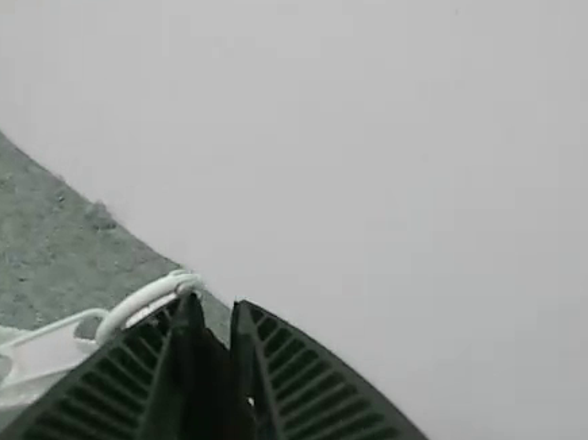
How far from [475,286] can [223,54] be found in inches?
9.96

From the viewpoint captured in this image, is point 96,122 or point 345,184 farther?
point 96,122

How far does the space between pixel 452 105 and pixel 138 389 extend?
342mm

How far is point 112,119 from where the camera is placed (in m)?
0.53

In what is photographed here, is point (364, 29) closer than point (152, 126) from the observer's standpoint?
Yes

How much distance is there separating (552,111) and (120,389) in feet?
1.14

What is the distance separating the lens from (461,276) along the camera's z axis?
426 millimetres

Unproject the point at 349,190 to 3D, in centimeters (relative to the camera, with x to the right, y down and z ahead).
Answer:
(4.1, -2.1, 44.8)

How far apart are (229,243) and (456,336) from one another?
0.19 m

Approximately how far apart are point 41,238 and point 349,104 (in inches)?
10.81

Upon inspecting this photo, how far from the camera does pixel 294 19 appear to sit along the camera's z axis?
435mm

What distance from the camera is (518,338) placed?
0.42m

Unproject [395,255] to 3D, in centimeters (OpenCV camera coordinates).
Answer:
(7.3, 2.6, 44.4)

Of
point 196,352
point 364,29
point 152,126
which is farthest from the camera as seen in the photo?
point 152,126

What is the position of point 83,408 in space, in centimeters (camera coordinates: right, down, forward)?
(-3.2, 2.8, 9.3)

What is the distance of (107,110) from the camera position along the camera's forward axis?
0.53 meters

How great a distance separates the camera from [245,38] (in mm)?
456

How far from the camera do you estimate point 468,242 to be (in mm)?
418

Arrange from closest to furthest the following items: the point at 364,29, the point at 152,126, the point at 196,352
the point at 196,352 → the point at 364,29 → the point at 152,126

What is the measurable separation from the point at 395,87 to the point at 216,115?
0.487 feet

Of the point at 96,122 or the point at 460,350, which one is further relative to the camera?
the point at 96,122

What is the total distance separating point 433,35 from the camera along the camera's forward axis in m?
0.40

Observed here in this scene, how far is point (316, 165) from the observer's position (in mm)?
455
